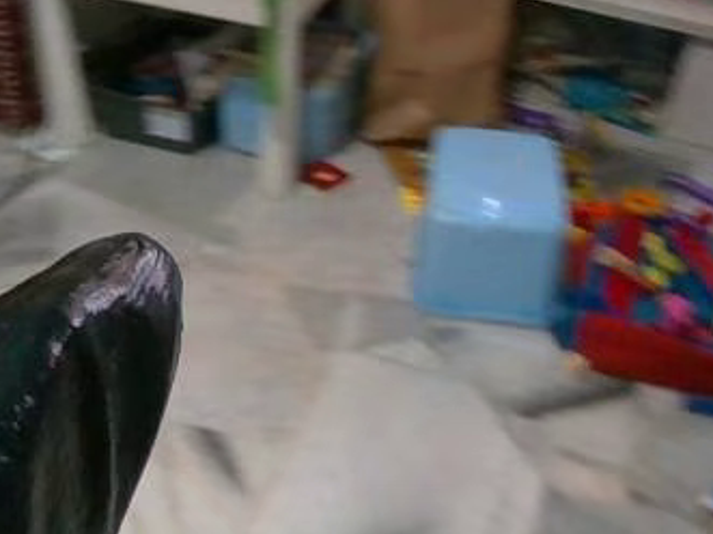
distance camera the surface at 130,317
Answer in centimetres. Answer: roughly 8.6cm
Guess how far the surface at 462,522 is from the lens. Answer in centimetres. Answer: roughly 105.0cm
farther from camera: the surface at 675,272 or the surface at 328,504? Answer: the surface at 675,272
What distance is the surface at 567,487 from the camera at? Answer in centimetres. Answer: roughly 109.6cm
